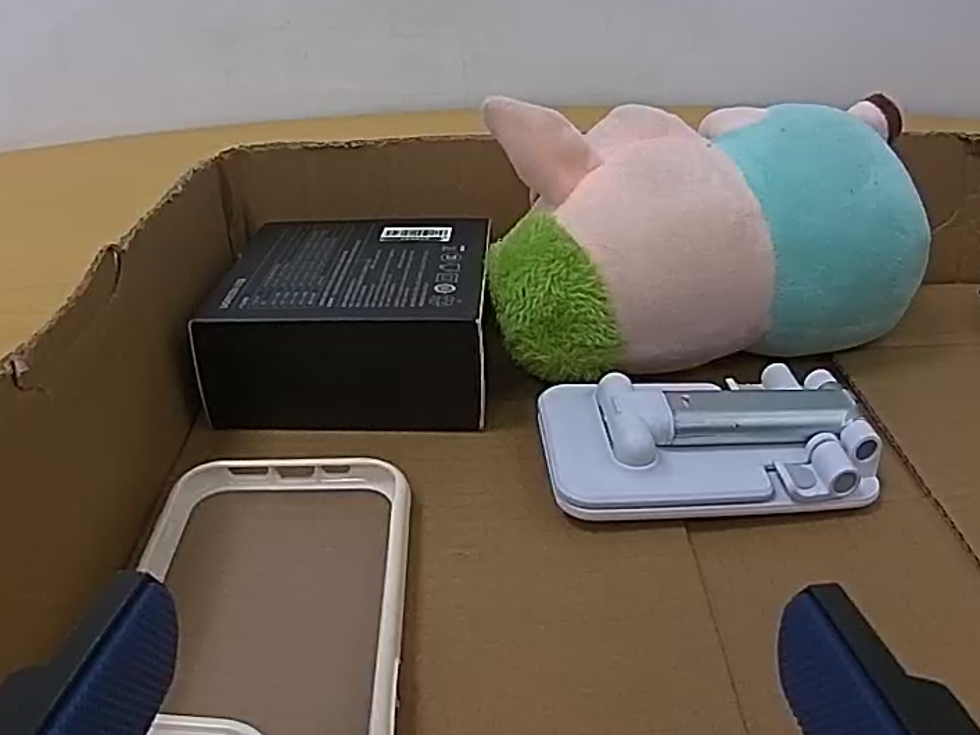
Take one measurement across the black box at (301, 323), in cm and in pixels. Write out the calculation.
Physical size ≈ 9.9 cm
Edge pixels: (189, 323), (484, 325)
Apparent size = √((484 − 189)² + (325 − 323)²) = 295 px
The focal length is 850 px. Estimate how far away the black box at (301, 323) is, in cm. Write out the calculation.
Depth = focal length × physical size / apparent size = 850 × 9.9 / 295 = 28.5 cm
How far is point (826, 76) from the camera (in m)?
0.821
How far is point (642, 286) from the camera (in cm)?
28.1
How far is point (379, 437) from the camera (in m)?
0.288
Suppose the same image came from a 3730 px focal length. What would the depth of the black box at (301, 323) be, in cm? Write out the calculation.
Depth = focal length × physical size / apparent size = 3730 × 9.9 / 295 = 125.2 cm
